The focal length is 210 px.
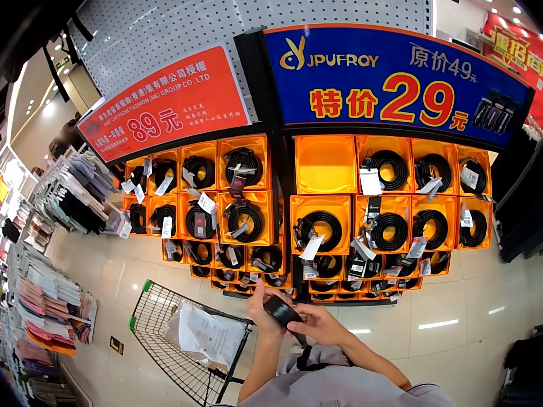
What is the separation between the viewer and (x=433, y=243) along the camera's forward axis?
0.417 metres

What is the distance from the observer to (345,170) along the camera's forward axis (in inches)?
20.59

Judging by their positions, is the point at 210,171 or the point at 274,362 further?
the point at 210,171

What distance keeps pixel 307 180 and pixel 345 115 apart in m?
0.214

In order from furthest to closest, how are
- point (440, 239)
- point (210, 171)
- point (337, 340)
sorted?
point (210, 171)
point (440, 239)
point (337, 340)

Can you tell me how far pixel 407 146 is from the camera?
43.5 cm

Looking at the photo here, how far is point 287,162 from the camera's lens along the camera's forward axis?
49.6cm

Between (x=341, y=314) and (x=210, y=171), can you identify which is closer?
(x=210, y=171)

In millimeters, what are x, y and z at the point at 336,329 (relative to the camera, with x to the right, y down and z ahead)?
(119, 234, 323)

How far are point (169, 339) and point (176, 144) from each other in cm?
120.2

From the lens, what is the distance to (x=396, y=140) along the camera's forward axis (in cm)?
44.0

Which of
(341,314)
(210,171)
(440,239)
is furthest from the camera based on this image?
(341,314)

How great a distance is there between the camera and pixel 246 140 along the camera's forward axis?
1.833 ft

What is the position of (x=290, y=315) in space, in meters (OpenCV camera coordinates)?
(0.032, 0.199, 0.332)

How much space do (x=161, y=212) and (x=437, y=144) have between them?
89.1 centimetres

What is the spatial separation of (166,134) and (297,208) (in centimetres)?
40.9

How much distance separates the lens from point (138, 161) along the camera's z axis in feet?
2.272

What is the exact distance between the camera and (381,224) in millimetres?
463

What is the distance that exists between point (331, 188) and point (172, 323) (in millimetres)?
1260

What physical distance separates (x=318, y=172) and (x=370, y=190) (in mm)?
148

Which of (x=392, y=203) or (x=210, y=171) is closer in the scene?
(x=392, y=203)

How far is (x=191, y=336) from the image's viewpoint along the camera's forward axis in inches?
37.37

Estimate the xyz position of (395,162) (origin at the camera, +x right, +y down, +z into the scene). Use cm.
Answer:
(31.2, -11.0, 45.3)
